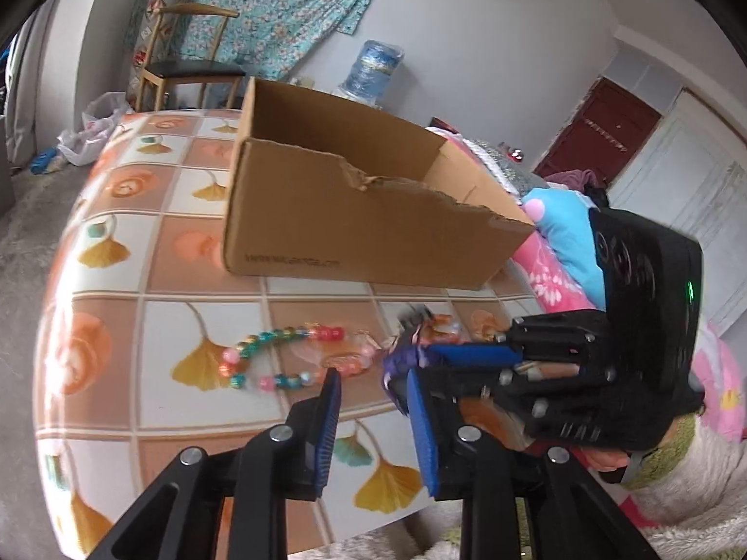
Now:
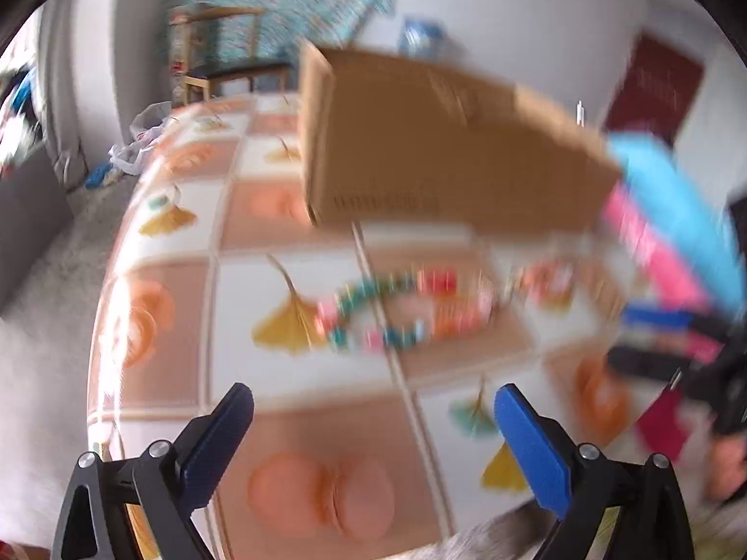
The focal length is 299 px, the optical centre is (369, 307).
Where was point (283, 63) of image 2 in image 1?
[238, 73]
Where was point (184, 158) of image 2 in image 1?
[124, 184]
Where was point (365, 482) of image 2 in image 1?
hidden
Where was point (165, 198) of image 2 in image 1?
[103, 227]
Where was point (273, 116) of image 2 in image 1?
[210, 143]
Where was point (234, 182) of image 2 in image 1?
[165, 218]
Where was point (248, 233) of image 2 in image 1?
[172, 276]
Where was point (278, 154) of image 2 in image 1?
[207, 190]
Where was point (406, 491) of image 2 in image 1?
[291, 506]
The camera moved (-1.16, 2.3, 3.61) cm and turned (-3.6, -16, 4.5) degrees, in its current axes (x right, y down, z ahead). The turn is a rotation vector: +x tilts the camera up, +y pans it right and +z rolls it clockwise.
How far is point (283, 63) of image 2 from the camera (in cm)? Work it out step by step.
Same point in image 1: (238, 73)
Lens distortion: too large to triangulate
Depth ≈ 88.5 cm
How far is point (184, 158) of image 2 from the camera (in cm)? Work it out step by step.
Same point in image 1: (124, 184)
Lens distortion: too large to triangulate
Depth ≈ 23.6 cm
